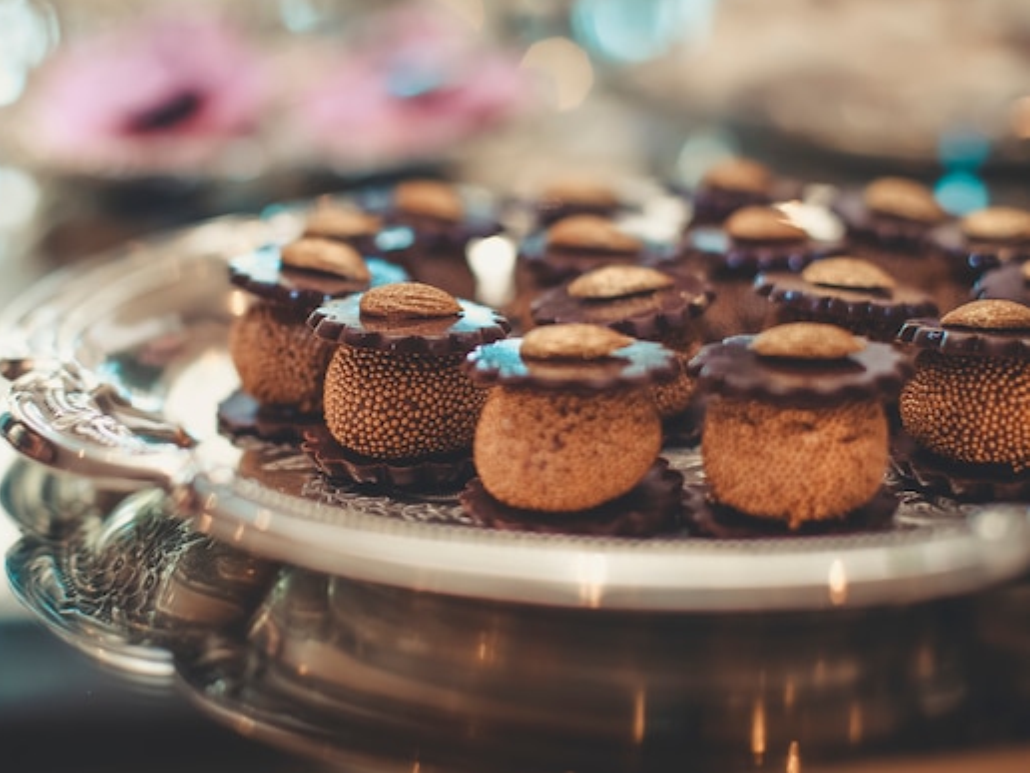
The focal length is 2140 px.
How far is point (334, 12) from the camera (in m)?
0.886
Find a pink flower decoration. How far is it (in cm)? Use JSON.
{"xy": [150, 86], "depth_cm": 70.2}
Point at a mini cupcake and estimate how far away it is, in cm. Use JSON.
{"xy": [571, 432], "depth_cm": 40.2}
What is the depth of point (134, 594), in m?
0.407
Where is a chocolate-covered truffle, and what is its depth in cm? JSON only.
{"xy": [797, 420], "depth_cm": 40.1}
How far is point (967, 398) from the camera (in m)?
0.426
